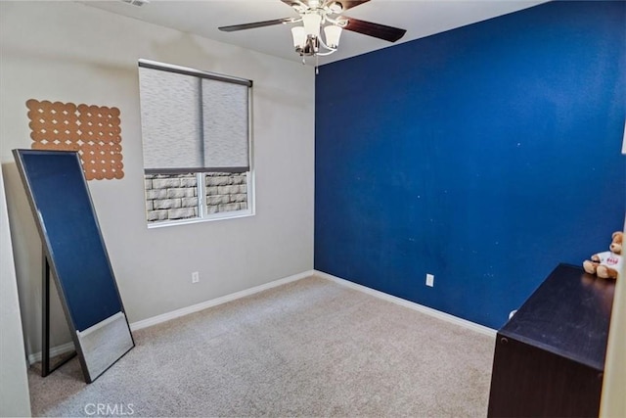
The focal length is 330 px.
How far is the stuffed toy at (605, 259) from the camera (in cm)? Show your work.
Opposite edges: (615, 231), (615, 279)
True size ≈ 28.8 cm
Size in pixels = 279 - 231 = 48 px
Depth = focal length × true size / size in pixels = 330 × 28.8 / 48 = 198.0 cm
